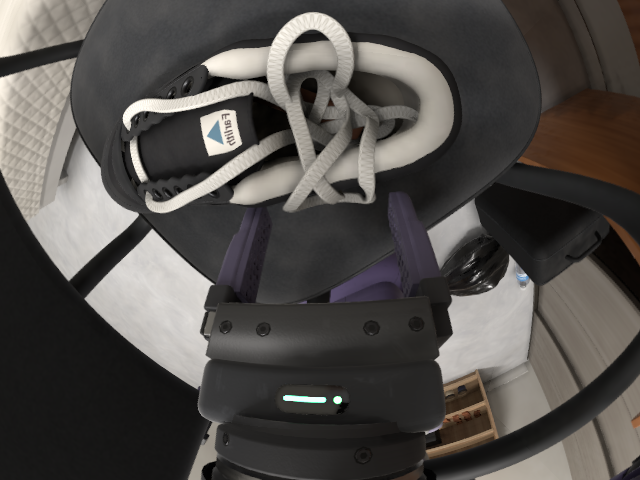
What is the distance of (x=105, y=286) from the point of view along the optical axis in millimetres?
1017

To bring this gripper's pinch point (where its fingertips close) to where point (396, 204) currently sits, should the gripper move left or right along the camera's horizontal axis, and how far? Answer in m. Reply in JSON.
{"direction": "right", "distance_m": 0.033}

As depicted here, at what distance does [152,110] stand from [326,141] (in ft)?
0.316

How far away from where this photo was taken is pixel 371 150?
0.314 feet

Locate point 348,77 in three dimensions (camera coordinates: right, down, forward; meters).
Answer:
(0.012, -0.067, 0.084)

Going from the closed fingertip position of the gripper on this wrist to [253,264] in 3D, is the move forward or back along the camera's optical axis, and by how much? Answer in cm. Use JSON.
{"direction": "back", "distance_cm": 2.2}

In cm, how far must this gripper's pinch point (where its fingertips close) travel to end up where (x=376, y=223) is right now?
9.1

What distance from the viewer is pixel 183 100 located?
83mm

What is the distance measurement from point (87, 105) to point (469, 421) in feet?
6.839

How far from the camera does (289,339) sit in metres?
0.064

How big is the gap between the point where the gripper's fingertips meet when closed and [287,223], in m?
0.090

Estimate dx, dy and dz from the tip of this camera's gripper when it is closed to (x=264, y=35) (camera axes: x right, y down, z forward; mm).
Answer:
(-47, -140, 6)

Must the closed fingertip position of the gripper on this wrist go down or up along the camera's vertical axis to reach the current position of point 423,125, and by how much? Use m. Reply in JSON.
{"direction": "up", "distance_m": 0.028}

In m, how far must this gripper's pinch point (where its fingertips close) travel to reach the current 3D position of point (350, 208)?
0.076

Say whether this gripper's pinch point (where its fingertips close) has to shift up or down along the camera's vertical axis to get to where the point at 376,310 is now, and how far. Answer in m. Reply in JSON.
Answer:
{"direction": "down", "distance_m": 0.037}

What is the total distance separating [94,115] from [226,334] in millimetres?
295

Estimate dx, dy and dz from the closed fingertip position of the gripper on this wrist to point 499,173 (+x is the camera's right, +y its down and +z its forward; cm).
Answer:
(16.8, -4.7, 5.2)

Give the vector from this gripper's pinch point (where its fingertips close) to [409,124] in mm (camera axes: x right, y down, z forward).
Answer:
(52, -56, 4)

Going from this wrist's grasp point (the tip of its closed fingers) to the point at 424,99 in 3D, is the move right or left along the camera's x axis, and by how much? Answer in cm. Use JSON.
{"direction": "right", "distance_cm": 3.6}

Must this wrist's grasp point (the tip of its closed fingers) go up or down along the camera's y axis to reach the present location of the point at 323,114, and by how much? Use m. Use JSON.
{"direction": "up", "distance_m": 0.046}
